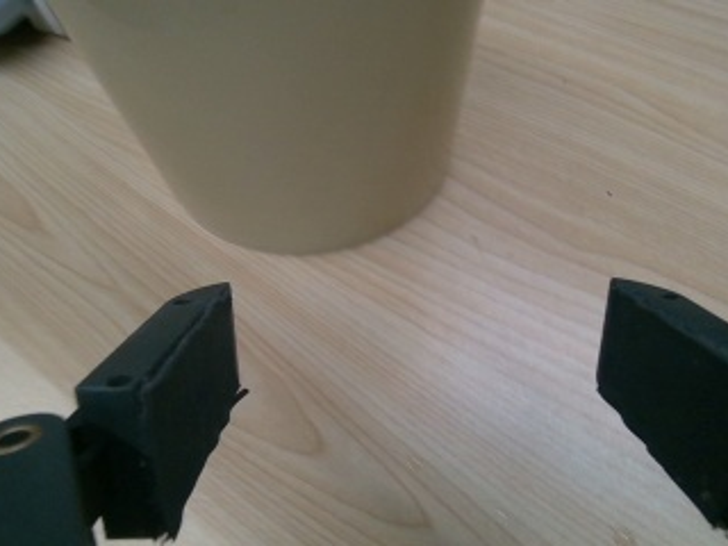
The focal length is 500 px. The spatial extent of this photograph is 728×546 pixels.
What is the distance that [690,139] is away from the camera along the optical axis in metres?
0.235

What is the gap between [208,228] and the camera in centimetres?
20.8

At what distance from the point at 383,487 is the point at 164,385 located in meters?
0.108

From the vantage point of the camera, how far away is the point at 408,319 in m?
0.186

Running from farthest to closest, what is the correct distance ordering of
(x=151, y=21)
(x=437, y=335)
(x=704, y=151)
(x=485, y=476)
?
(x=704, y=151) > (x=437, y=335) > (x=485, y=476) > (x=151, y=21)

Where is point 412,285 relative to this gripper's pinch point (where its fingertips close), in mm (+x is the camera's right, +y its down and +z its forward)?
(8, -4, 82)

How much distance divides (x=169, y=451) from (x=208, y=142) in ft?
0.367

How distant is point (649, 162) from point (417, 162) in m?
0.122

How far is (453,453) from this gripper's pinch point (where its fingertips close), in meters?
0.070

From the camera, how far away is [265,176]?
164mm

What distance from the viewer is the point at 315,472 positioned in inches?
6.17

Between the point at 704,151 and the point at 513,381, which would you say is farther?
the point at 704,151

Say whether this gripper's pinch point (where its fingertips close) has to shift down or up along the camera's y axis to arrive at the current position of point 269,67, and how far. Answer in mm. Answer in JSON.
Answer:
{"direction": "up", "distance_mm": 62}

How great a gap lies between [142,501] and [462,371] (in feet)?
0.418

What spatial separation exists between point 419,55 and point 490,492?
134 millimetres

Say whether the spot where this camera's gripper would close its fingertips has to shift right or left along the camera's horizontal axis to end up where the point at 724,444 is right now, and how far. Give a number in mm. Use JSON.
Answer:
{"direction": "right", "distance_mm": 36}

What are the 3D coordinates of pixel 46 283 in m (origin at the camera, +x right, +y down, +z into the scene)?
(-0.126, 0.004, 0.199)

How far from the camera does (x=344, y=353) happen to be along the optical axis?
179mm

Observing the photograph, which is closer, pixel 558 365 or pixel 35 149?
pixel 558 365

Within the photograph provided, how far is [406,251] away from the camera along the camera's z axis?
20.3 cm

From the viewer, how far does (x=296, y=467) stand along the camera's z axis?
15.8cm

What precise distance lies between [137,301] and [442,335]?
11.8 cm

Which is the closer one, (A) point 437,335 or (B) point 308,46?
(B) point 308,46

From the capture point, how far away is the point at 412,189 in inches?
7.70

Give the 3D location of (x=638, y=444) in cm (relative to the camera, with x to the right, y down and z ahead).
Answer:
(9.0, 5.6, 15.8)

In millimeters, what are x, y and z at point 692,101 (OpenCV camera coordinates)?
(170, -89, 250)

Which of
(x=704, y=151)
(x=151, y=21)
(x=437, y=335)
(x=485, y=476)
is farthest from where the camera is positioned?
(x=704, y=151)
